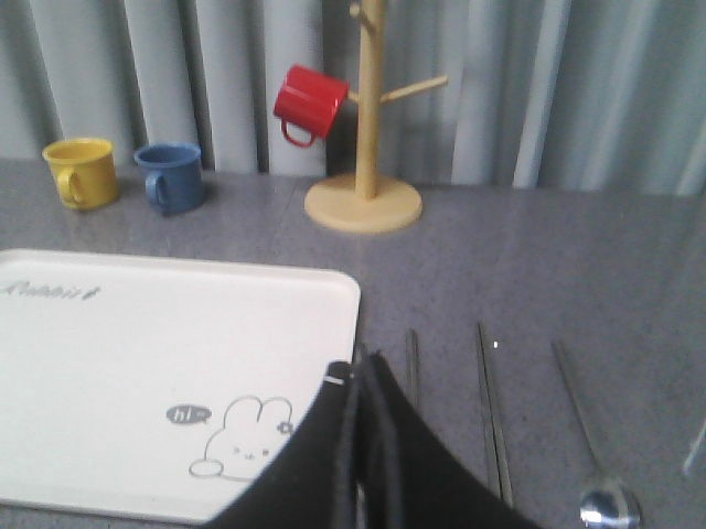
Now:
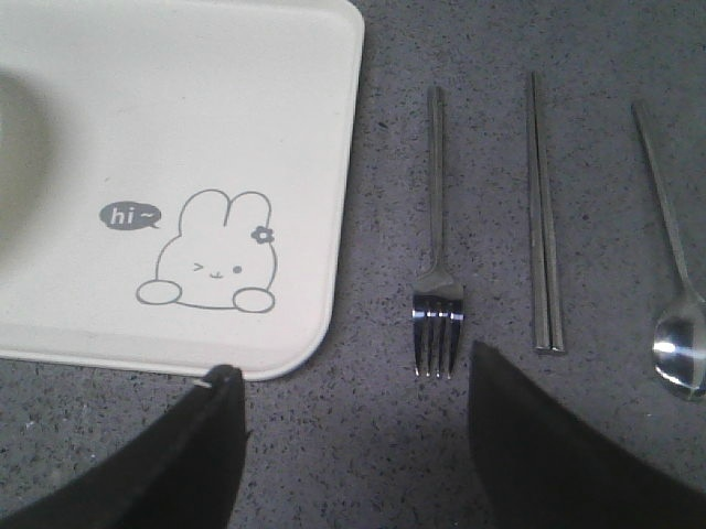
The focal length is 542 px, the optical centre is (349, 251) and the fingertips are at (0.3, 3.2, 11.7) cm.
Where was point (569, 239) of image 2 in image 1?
[513, 433]
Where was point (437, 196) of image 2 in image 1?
[414, 402]
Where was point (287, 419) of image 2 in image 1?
out of view
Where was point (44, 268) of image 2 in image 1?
[122, 451]
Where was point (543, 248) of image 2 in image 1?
[494, 439]
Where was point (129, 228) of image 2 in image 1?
[187, 423]
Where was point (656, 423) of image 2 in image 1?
out of view
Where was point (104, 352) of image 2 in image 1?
[162, 511]
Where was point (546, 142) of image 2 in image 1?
[491, 367]
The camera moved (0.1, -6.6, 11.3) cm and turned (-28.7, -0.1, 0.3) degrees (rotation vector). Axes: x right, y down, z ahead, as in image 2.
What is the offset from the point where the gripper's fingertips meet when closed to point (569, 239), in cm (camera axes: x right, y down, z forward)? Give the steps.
Match in image 1: (513, 433)
Lens distortion: small
With the camera's turn undone = (513, 433) rotated by (28.7, 0.1, -0.3) degrees = (508, 153)
Shift in y = 153 − 239 = -86 px
Pixels from centre = 153 − 251 = -98 px
Depth = (focal length × move down − pixels from centre × move ahead) / shift = (542 × (-6.6) − (-98) × 11.3) / (-86) = (-3577.2 − (-1107.4)) / (-86) = -2469.8 / (-86) = 28.7 cm
Right of the camera = (x − centre x) × depth / focal length = (569 − 349) × 28.7 / 542 = 11.6 cm
Down from the camera = (y − centre y) × depth / focal length = (239 − 251) × 28.7 / 542 = -0.6 cm
From the fingertips = (right, down, depth) − fingertips = (11.6, -0.6, 28.7) − (0.3, 3.2, 11.7) = (11.3, -3.8, 17.0) cm
Between the fingers? no
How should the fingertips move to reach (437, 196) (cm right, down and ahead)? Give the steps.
Match in image 1: (414, 402)
Lens distortion: small
With the camera's turn undone = (414, 402) rotated by (28.7, 0.1, -0.3) degrees = (414, 124)
Shift in y = 124 − 196 = -72 px
Pixels from centre = 124 − 251 = -127 px
Depth = (focal length × move down − pixels from centre × move ahead) / shift = (542 × (-6.6) − (-127) × 11.3) / (-72) = (-3577.2 − (-1435.1)) / (-72) = -2142.1 / (-72) = 29.8 cm
Right of the camera = (x − centre x) × depth / focal length = (437 − 349) × 29.8 / 542 = 4.8 cm
Down from the camera = (y − centre y) × depth / focal length = (196 − 251) × 29.8 / 542 = -3.0 cm
From the fingertips = (right, down, depth) − fingertips = (4.8, -3.0, 29.8) − (0.3, 3.2, 11.7) = (4.5, -6.2, 18.1) cm
Between the fingers? no
